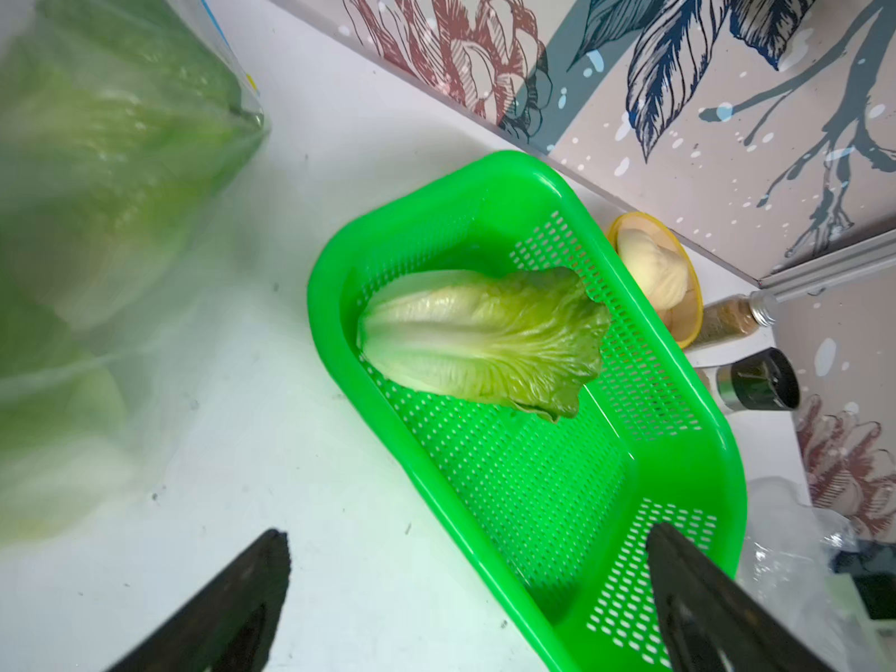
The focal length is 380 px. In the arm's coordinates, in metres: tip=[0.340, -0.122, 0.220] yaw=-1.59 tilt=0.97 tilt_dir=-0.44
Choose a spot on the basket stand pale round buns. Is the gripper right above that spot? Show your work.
Basket stand pale round buns: at (653, 264)
Where the gripper would land: (312, 510)
Gap right in the picture ≈ 0.294 m
Gap up in the picture ≈ 0.219 m
Picture right, in the arm's axes = (cos(yaw), sin(yaw)) = (cos(-1.59), sin(-1.59)) = (-0.019, -1.000)
Picture up, in the arm's axes = (-sin(yaw), cos(yaw)) = (1.000, -0.019)
Move = gap right × picture right + gap up × picture up = 0.294 × (-0.019, -1.000) + 0.219 × (1.000, -0.019) = (0.213, -0.298) m
New position = tip + move = (0.340, -0.122) + (0.213, -0.298) = (0.553, -0.420) m
Distance to move = √(0.213² + (-0.298)²) = 0.366 m
Lined up (within 0.02 m)? 0.366 ≥ 0.02, so no
